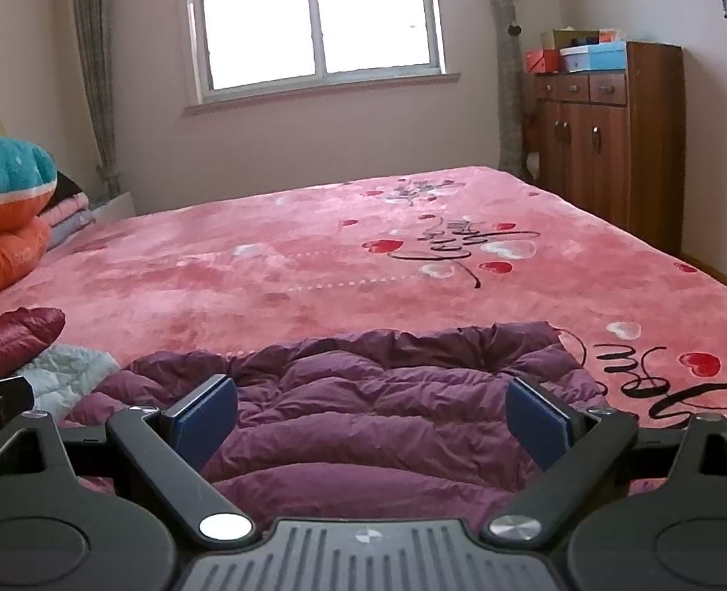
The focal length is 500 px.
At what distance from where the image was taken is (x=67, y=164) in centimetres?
235.7

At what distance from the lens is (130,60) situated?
229.6 centimetres

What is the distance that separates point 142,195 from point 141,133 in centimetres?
34.8

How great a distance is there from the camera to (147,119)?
2.404 m

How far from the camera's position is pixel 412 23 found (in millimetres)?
2344

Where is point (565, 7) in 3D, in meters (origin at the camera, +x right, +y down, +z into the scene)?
(1.042, -1.508, 2.126)

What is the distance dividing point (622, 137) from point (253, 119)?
5.826 ft

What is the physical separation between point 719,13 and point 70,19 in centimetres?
308.0

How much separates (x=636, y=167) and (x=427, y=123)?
3.886ft

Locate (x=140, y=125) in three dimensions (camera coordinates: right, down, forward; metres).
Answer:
(-1.229, -0.916, 2.415)

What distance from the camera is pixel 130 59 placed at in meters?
2.294

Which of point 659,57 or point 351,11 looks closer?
point 659,57

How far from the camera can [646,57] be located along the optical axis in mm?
1384

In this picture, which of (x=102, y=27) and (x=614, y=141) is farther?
(x=102, y=27)

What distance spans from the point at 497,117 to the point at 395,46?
660 mm

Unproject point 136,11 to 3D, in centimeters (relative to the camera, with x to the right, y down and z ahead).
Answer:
(-127.2, -154.7, 220.5)

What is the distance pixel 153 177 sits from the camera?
8.206 ft

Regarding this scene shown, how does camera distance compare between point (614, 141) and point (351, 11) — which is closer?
point (614, 141)

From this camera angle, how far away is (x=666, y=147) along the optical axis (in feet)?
4.911

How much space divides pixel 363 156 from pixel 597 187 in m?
1.195

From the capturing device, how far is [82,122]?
235.2 cm
